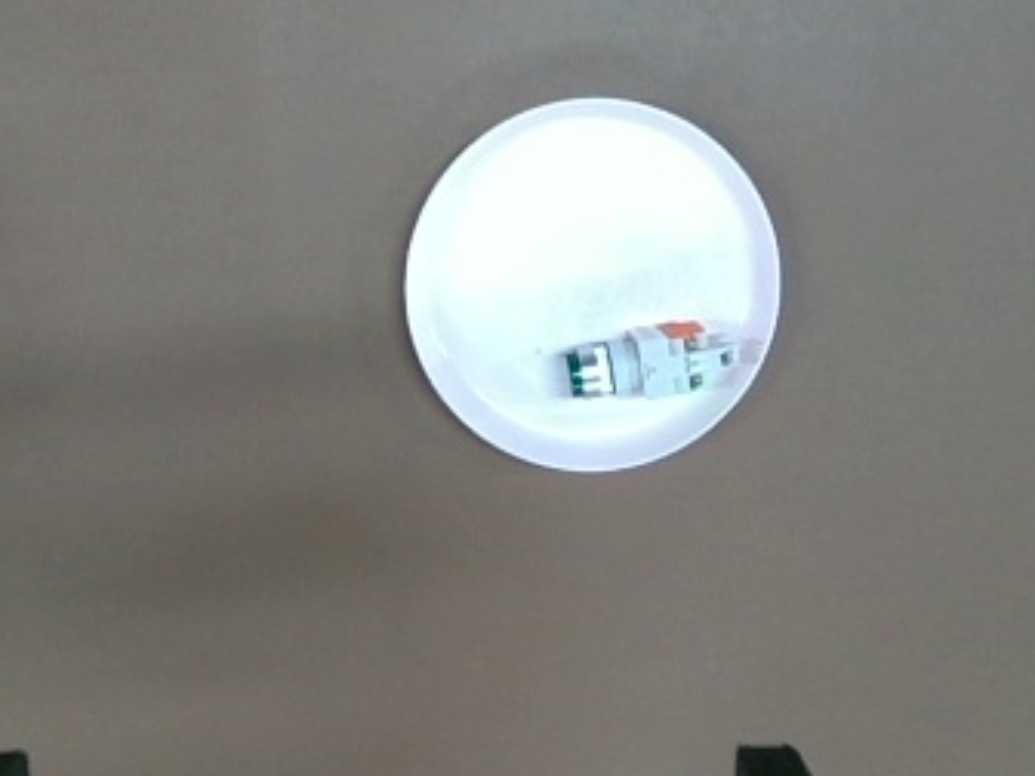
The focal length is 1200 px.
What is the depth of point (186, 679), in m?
0.635
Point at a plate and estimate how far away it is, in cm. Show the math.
Position in the image: (596, 220)
Endpoints: (405, 284), (780, 284)
Size in the image = 780 - 405 = 375 px
Real size ≈ 18.7 cm
Distance from the camera = focal length × real size / size in the image = 1200 × 18.7 / 375 = 59.8 cm
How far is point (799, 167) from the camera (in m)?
0.596
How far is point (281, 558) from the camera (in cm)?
62.5
